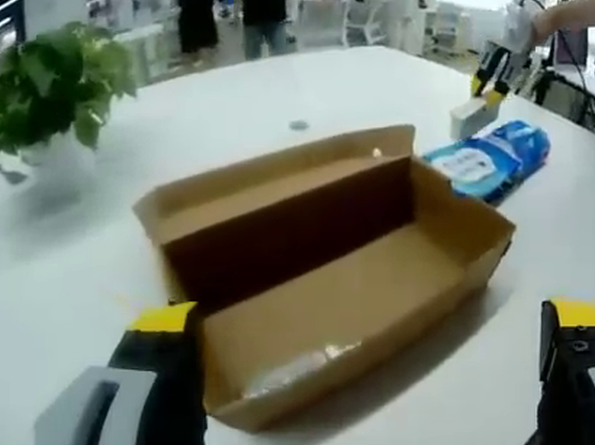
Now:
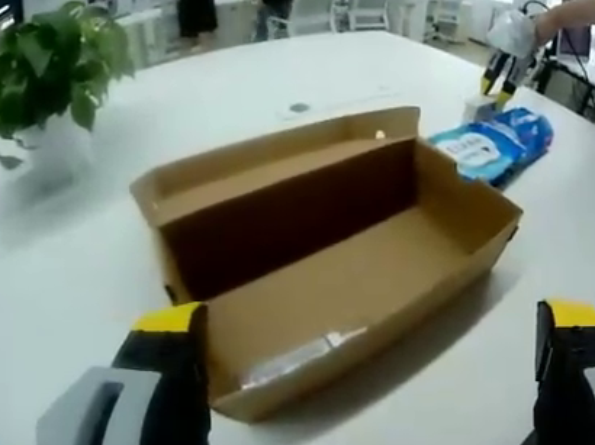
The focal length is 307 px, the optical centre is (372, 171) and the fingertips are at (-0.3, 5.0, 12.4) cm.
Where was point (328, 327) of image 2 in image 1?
[326, 341]
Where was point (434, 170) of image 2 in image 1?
[429, 187]
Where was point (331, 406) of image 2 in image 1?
[331, 416]
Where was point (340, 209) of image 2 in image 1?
[338, 226]
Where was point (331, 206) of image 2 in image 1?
[329, 224]
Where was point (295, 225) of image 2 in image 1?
[294, 242]
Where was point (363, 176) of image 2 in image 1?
[360, 194]
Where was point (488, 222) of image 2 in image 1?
[482, 238]
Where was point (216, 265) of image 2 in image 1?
[218, 283]
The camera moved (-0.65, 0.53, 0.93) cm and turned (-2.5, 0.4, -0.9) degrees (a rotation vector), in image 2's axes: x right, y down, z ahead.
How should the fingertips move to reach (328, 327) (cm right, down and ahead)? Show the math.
Same point in image 1: (326, 341)
Lens distortion: too large to triangulate
Estimated depth ~ 24.3 cm
Right of the camera ~ -3.9 cm
Down from the camera ~ 13.8 cm
From the fingertips = (right, down, depth) - fingertips = (-3.9, 13.8, 24.3) - (-0.3, 5.0, 12.4) = (-3.6, 8.8, 11.9) cm
Between the fingers? no
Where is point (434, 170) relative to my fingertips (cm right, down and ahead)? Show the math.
Same point in image 1: (429, 187)
Lens distortion: small
Corrected for the turn = (429, 187) rotated by (2.5, -0.4, 0.9) degrees = (427, 174)
Parallax in x = 427 - 434 = -7 px, too small to triangulate
Estimated depth ~ 33.9 cm
Right of the camera = (x - centre x) * depth / focal length = (434 - 372) * 33.9 / 307 = 6.8 cm
Down from the camera = (y - centre y) * depth / focal length = (170 - 171) * 33.9 / 307 = -0.1 cm
From the fingertips = (right, down, depth) - fingertips = (6.8, -0.1, 33.9) - (-0.3, 5.0, 12.4) = (7.1, -5.1, 21.5) cm
Between the fingers? no
